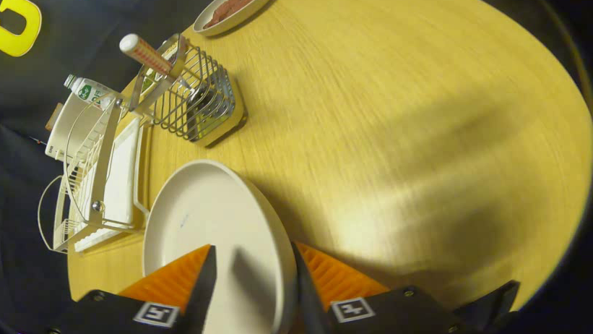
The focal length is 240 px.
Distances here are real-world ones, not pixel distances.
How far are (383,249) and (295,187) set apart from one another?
86mm

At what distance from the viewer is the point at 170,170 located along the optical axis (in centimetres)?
27.3

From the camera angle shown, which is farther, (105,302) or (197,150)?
(197,150)

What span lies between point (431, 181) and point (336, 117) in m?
0.092

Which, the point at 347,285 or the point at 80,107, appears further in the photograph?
the point at 80,107

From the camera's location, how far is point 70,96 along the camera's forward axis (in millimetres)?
392

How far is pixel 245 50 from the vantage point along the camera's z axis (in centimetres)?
28.1

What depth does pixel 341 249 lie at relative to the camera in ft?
0.500

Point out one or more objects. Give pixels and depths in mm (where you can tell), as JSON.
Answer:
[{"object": "yellow wooden table", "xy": [398, 123], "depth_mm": 157}, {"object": "wire basket", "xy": [196, 98]}]

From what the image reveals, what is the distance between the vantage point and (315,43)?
22.1 centimetres

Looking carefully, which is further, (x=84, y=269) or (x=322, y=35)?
(x=84, y=269)

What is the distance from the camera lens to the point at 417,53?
16.0 centimetres

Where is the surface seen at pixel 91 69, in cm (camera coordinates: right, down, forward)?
(-67.3, -37.6, 50.3)

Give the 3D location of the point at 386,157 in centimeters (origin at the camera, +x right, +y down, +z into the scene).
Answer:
(6.3, -0.7, 15.6)

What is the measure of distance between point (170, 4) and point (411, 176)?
2.390 feet

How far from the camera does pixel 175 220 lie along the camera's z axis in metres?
0.213

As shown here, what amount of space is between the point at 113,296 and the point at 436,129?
0.673 ft

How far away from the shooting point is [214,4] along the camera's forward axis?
38.9 centimetres
